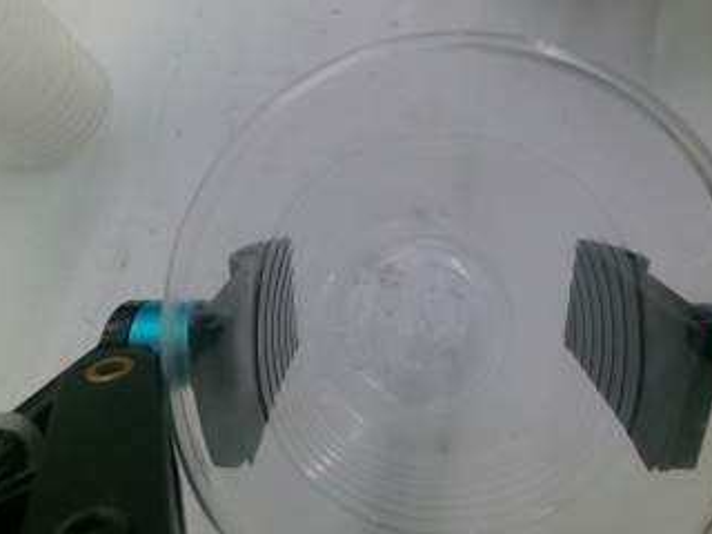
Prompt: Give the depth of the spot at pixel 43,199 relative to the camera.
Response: Measured from the camera, the spot at pixel 43,199 is 24.4 centimetres away.

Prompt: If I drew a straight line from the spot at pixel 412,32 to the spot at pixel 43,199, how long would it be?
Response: The Euclidean distance from the spot at pixel 412,32 to the spot at pixel 43,199 measures 20.3 centimetres.

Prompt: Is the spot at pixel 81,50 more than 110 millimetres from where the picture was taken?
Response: Yes

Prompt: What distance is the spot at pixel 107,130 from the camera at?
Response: From where the picture was taken, the spot at pixel 107,130 is about 25.3 centimetres away.

